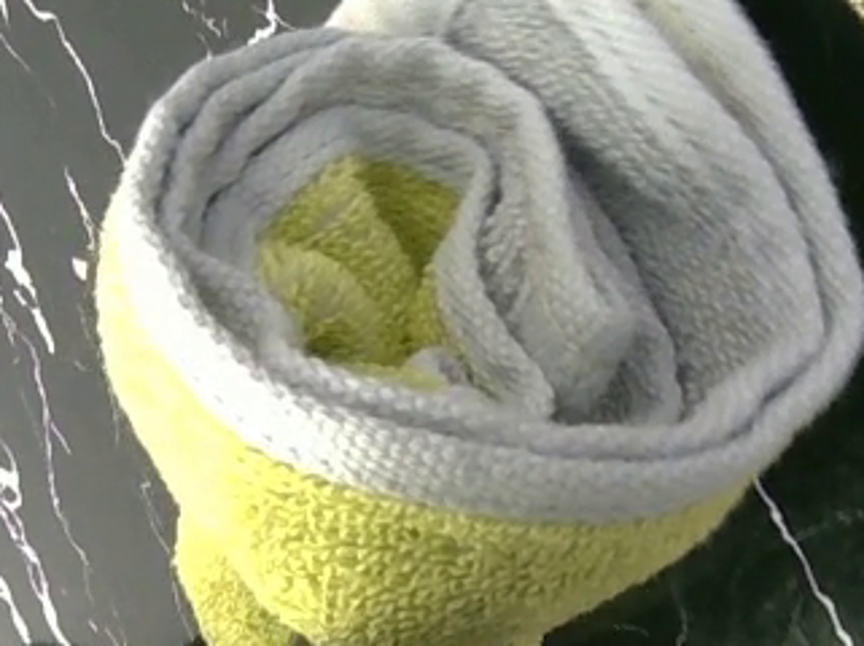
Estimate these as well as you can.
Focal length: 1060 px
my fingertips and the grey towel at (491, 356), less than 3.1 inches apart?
yes

